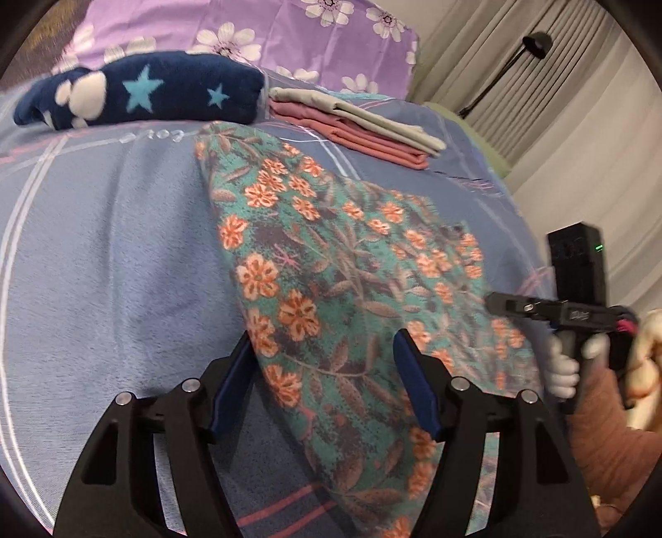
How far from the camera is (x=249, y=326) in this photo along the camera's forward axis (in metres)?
0.10

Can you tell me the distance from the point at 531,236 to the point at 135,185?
0.84 m

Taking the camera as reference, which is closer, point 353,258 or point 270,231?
point 270,231

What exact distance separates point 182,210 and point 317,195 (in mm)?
87

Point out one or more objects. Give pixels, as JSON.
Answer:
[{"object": "pillow", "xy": [257, 25]}]

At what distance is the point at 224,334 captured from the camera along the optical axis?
0.10m

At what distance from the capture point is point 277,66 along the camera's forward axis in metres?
0.65

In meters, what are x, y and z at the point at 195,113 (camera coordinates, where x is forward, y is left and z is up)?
(0.206, 0.140, 0.165)

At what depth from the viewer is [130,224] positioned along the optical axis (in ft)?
0.35

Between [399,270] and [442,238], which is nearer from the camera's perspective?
[399,270]

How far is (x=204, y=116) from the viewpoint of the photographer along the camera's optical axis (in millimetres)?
212

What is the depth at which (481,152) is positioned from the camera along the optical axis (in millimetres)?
767

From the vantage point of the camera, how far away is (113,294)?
0.271 feet

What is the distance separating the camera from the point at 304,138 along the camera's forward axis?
261 mm

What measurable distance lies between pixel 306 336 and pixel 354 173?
200 millimetres

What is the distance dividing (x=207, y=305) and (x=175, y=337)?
0.074ft

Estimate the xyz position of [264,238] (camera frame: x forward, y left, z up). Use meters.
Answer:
(0.112, 0.029, 0.014)

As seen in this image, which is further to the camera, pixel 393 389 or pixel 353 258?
pixel 353 258
